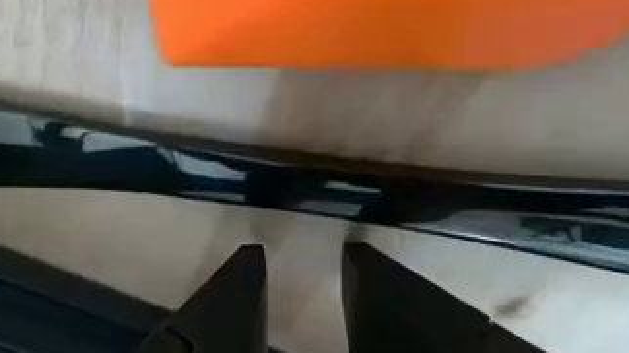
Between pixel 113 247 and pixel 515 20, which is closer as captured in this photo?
pixel 515 20

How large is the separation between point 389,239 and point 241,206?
0.078 ft

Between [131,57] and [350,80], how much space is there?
0.033 m

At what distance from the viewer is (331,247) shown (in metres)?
0.105

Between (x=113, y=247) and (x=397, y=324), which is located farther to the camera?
(x=113, y=247)

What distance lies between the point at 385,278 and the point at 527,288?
2.6cm

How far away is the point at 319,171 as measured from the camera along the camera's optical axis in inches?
3.66

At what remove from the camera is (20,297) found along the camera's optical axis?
0.378ft

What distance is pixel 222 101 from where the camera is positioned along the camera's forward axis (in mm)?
91

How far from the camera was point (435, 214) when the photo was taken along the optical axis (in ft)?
0.308

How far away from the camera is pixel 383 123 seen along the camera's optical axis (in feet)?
0.291

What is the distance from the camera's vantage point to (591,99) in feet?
0.268

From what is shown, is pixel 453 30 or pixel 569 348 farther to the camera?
pixel 569 348

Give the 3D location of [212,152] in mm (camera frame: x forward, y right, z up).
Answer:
(94, -16, 4)

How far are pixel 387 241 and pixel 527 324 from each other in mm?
29

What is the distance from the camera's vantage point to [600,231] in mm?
92

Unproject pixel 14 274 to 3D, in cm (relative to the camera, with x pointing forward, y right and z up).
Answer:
(11.7, -5.9, -1.9)
